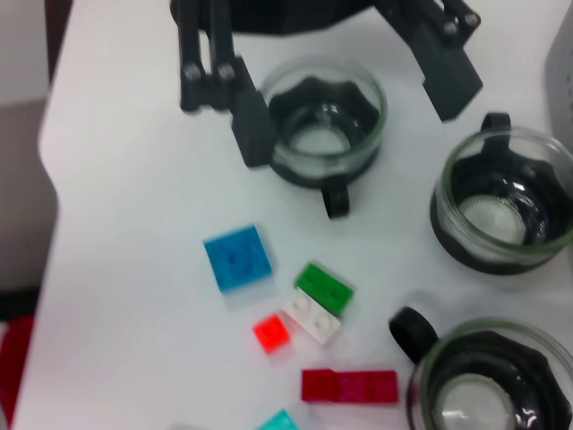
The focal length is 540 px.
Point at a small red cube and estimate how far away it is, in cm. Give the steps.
Pixel: (271, 333)
Endpoints: (263, 320), (279, 346)
Apparent span = √((279 - 263)² + (346 - 320)²) = 31 px
Physical span ≈ 1.6 cm
Depth = focal length · physical span / apparent span = 540 · 1.6 / 31 = 27.9 cm
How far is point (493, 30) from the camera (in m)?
0.386
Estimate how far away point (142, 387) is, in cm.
28.3
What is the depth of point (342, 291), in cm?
29.8
